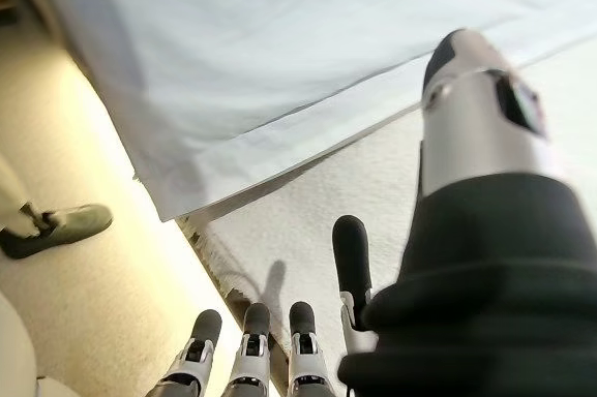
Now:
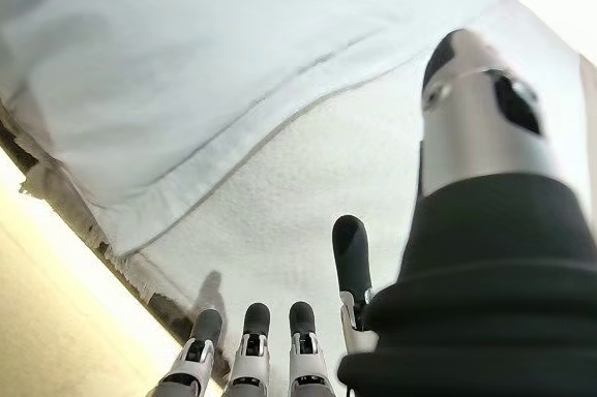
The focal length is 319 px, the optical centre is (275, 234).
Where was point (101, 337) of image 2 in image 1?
[183, 320]
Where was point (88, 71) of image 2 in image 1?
[200, 73]
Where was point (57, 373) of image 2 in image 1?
[143, 345]
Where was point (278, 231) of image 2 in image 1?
hidden
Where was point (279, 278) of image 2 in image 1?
hidden
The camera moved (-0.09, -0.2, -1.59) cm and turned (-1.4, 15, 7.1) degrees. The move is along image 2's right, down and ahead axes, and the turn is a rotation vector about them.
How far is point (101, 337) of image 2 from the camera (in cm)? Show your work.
Same point in image 1: (183, 320)
Lens distortion: small
Corrected for the turn = (183, 320) rotated by (1.4, -15, -7.1) degrees = (97, 338)
Shift in x = 97 − 101 = -4 px, too small to triangulate
Depth ≈ 53.4 cm
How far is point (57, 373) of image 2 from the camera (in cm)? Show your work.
Same point in image 1: (143, 345)
Lens distortion: small
Corrected for the turn = (143, 345) rotated by (1.4, -15, -7.1) degrees = (50, 376)
Shift in x = 50 − 57 = -7 px, too small to triangulate
Depth ≈ 49.8 cm
